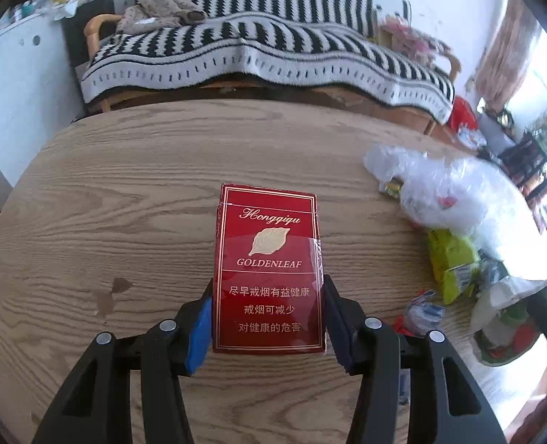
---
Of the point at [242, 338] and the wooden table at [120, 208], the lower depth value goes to the point at [242, 338].
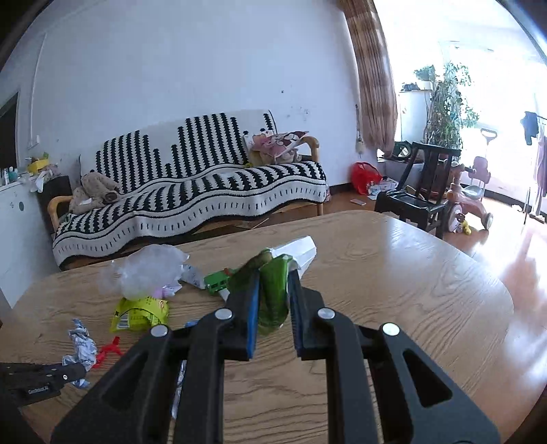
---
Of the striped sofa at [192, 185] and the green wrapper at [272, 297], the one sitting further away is the striped sofa.
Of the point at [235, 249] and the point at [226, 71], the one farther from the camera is the point at [226, 71].
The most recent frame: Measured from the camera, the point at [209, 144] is 140.5 cm away.
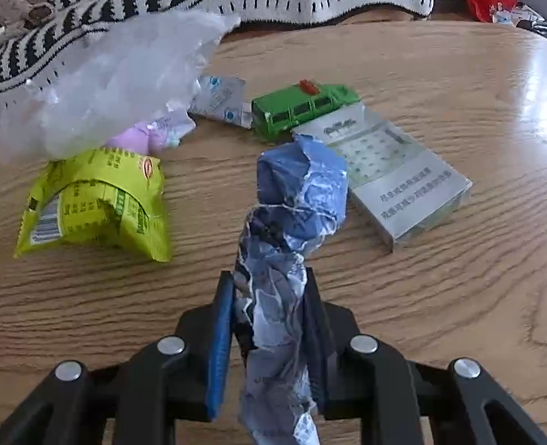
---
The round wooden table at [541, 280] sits 13.0 cm from the camera.
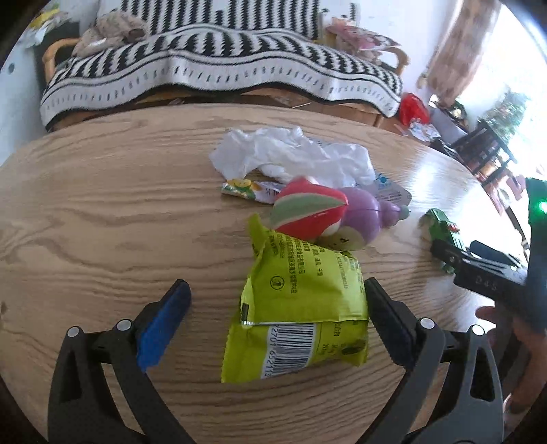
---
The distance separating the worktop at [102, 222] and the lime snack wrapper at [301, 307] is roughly 15.9 cm.
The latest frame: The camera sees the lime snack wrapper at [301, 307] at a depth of 8.1 cm.
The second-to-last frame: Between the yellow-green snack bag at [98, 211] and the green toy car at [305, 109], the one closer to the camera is the yellow-green snack bag.
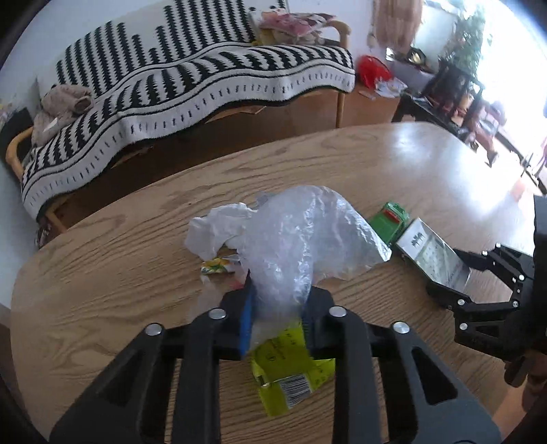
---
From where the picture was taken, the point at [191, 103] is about 60.2 cm away.
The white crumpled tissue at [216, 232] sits 19.1 cm from the camera.
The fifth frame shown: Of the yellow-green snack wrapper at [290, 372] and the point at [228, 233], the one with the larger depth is the point at [228, 233].
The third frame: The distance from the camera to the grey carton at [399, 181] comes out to 16.8 cm.
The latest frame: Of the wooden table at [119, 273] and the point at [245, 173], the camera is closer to the wooden table at [119, 273].
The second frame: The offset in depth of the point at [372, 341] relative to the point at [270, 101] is -161.5 cm.
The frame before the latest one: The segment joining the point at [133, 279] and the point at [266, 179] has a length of 13.1 cm.
